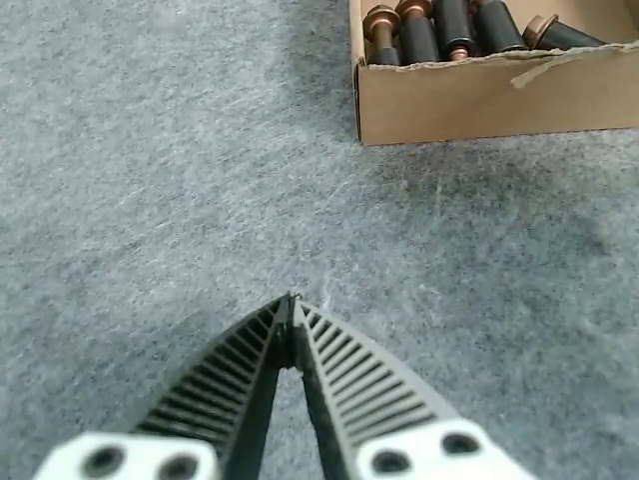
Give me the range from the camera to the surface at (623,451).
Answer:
About 148mm
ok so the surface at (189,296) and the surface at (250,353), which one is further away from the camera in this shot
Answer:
The surface at (189,296)
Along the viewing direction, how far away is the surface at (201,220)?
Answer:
About 208mm
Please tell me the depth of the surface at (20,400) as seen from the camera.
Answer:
About 179mm
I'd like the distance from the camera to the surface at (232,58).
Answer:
About 257mm
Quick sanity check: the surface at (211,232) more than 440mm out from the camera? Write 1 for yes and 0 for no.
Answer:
0
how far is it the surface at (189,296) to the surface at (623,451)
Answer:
About 168mm
